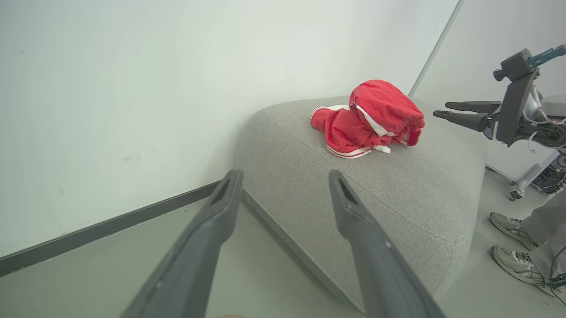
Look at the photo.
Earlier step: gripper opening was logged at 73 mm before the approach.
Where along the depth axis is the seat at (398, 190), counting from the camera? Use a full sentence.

Looking through the camera, the seat at (398, 190) is about 15.4 inches away.

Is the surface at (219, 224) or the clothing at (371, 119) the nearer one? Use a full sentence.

Between the surface at (219, 224) and the clothing at (371, 119), the one more in the foreground is the surface at (219, 224).

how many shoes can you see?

Two shoes are visible.

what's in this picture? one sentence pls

A wrist or hand-held gripper camera view of a red garment with white trim lying crumpled on a grey padded seat against a pale wall, with another gripper reaching in from the right.

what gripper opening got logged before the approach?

73 mm

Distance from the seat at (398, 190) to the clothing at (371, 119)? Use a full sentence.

A straight line from the clothing at (371, 119) to the seat at (398, 190) would be 5.5 inches long.

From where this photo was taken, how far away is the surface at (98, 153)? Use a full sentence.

From the viewpoint of this photo, the surface at (98, 153) is 15.6 inches away.

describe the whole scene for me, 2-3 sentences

Two dark gripper fingers come up from the bottom edge, in front of a rounded grey upholstered seat with a crumpled red and white piece of fabric on top. A second dark gripper with a cable points in from the right, and part of a person's legs and shoes shows at the lower right. The wall is pale with a grey baseboard, and the floor is grey.

